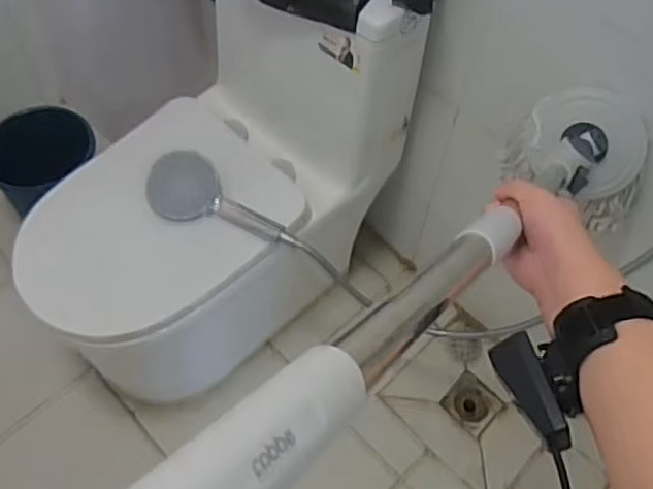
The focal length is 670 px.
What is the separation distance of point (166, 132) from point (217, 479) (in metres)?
1.156

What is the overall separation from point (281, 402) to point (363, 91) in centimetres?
86.5

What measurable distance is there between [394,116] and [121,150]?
0.510 metres

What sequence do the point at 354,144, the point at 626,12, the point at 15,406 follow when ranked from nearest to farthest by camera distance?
the point at 626,12 → the point at 354,144 → the point at 15,406

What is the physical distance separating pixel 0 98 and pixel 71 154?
0.315m

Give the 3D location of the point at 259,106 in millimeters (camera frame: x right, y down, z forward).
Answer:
(-128, -264, 1247)

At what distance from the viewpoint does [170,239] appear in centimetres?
121.3

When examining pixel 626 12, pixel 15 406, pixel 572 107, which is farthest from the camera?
pixel 15 406

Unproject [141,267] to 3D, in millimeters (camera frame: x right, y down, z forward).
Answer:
(-323, 37, 1180)

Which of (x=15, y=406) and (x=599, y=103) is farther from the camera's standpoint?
(x=15, y=406)

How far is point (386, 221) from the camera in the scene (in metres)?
1.465

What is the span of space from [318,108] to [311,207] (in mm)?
179

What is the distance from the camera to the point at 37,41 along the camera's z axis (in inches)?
59.28

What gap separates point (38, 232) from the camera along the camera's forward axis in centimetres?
110.6

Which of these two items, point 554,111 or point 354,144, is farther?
point 354,144

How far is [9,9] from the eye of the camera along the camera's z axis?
1.444 metres

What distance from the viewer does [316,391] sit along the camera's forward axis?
0.229 metres

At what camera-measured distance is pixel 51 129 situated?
139.2 cm

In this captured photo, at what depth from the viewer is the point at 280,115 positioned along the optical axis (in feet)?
4.023

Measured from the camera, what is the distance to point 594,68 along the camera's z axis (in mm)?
875

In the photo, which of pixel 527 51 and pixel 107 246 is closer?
pixel 527 51

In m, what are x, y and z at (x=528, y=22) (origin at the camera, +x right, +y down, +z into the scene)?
(0.295, -0.325, 0.938)

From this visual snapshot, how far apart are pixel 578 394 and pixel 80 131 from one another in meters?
1.264
